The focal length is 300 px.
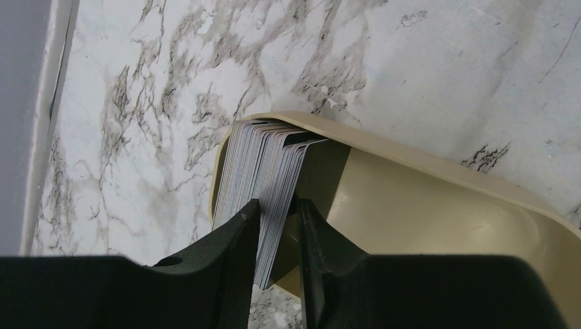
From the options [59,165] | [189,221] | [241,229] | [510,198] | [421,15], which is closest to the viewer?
[241,229]

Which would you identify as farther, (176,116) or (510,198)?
(176,116)

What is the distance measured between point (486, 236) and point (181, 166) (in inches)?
8.75

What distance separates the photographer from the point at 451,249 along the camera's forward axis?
16.9 centimetres

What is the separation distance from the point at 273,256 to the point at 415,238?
0.291 feet

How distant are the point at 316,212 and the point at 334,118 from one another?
0.08 metres

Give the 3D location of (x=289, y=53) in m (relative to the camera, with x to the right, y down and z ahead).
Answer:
(-0.002, -0.073, 0.188)

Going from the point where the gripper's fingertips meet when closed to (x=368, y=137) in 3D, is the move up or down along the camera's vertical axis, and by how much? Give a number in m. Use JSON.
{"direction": "up", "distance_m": 0.036}

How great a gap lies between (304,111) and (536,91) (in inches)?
4.77

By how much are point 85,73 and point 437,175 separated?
30.8 cm

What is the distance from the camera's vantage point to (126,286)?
0.04 meters

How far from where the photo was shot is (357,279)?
0.04m

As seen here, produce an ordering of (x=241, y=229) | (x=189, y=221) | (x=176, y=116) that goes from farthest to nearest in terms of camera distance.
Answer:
1. (x=189, y=221)
2. (x=176, y=116)
3. (x=241, y=229)

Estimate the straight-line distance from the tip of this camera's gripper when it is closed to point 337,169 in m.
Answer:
0.04

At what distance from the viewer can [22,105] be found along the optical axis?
1.009ft

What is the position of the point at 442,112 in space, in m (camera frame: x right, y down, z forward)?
(0.081, -0.030, 0.160)

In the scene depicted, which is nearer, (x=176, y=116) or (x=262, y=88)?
(x=262, y=88)

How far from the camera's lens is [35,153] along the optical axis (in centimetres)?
34.5

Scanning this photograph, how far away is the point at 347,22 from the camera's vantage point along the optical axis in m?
0.17

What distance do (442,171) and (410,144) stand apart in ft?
0.12

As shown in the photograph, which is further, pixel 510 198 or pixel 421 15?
pixel 421 15

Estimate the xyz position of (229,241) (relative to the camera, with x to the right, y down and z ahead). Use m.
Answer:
(-0.019, 0.022, 0.089)

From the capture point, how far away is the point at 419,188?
0.17 m

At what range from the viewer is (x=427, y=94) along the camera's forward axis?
6.34 inches

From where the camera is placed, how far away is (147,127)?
25.6 cm

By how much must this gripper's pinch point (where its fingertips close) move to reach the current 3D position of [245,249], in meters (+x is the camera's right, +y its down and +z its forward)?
(-0.009, 0.009, -0.048)

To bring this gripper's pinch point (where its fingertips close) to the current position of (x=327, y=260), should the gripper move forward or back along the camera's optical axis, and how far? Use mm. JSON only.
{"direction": "back", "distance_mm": 76}
